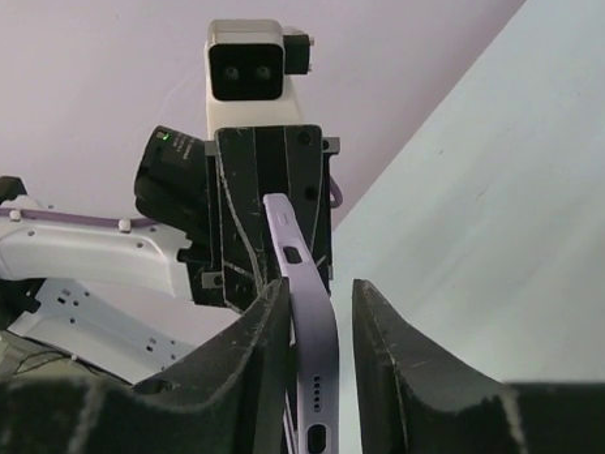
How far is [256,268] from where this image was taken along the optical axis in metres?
0.246

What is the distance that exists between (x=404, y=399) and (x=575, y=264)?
1.421ft

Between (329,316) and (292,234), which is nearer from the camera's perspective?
(329,316)

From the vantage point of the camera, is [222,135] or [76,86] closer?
[222,135]

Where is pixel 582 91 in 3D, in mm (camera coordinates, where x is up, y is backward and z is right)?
(149, -546, 309)

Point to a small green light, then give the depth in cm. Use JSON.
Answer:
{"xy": [164, 137], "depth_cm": 37.8}

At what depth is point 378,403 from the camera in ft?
0.240

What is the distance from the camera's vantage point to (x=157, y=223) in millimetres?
424

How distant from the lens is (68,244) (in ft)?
1.407

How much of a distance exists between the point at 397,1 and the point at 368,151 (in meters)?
0.237

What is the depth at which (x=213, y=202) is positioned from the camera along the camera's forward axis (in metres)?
0.310

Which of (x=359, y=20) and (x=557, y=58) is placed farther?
(x=359, y=20)

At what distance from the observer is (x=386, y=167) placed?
87.5cm

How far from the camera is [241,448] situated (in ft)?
0.208

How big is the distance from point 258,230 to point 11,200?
1.044ft

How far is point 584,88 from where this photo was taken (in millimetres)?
546

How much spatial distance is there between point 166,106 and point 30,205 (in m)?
0.359

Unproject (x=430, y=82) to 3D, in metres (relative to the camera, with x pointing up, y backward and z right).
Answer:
(0.237, -0.830, 0.212)
